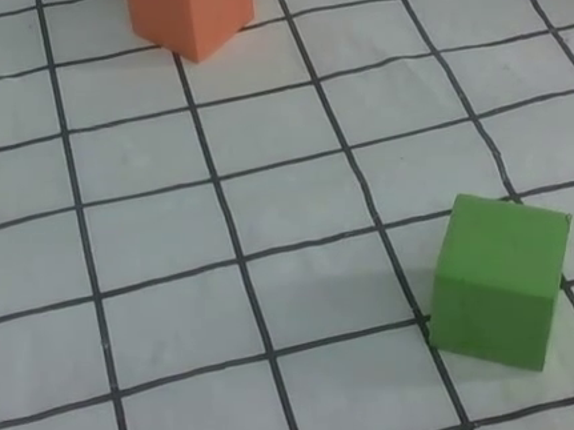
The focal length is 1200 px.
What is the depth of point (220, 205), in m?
0.412
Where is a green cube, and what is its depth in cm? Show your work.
Location: (504, 241)
Opposite edges: (482, 356), (513, 204)
Span in the image = sqrt((513 - 482)**2 + (356 - 204)**2) = 155 px
True span ~ 4.6 cm
Depth = focal length * true span / span in the image = 1200 * 4.6 / 155 = 35.6 cm
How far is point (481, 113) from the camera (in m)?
0.435
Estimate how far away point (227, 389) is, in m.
0.357
